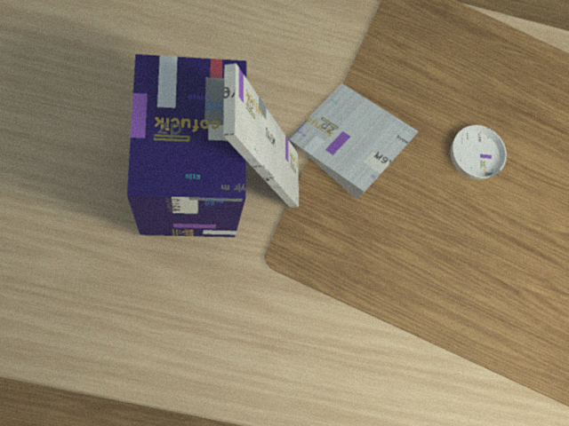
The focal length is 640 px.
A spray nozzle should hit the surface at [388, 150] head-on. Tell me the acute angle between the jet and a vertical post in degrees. 16°
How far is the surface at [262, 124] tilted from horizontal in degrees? 67°
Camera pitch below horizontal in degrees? 72°
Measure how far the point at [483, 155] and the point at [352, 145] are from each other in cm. 14.9 cm
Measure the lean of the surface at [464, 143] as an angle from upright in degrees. 90°
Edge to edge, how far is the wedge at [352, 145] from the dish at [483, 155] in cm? 4.4 cm
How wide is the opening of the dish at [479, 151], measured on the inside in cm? 5.7 cm
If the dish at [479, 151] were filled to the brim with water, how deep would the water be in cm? 1.0 cm
